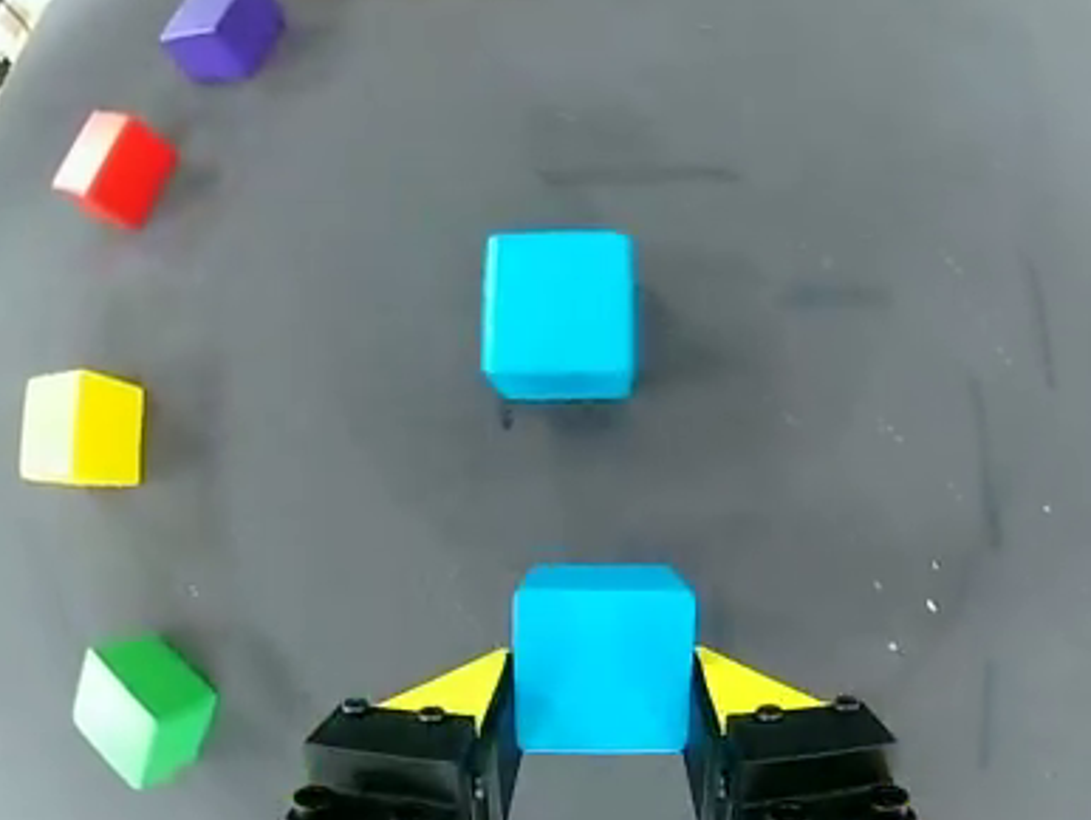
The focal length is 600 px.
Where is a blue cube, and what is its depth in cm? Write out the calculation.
Pixel: (600, 631)
Edges: (512, 660), (691, 660)
Size in pixels = 691 - 512 = 179 px
Real size ≈ 2.9 cm
Depth = focal length × real size / size in pixels = 600 × 2.9 / 179 = 9.7 cm
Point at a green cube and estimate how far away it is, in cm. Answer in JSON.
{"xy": [142, 708], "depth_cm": 10.2}
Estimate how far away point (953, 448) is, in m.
0.147
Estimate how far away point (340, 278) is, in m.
0.146
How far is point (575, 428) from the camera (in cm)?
14.4
